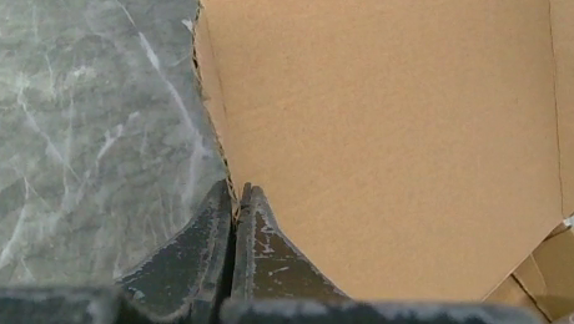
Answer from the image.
Give me the range from the camera to point [357, 26].

Approx. 0.206 meters.

Give me the range from the camera to point [66, 269].

Approx. 0.276 meters.

Give me the range from the camera to point [478, 197].

Approx. 0.276 meters.

Give me the range from the camera to point [55, 112].

Approx. 0.313 meters.

Give me the range from the camera to point [39, 170].

Approx. 0.293 meters.

Give me the range from the camera to point [33, 5].

Approx. 0.340 meters.

Need depth of point [16, 171] from the camera.

Approx. 0.287 meters.

I need the actual distance from point [478, 197] to point [39, 170], not the on-screen one.

Approx. 0.234 meters.

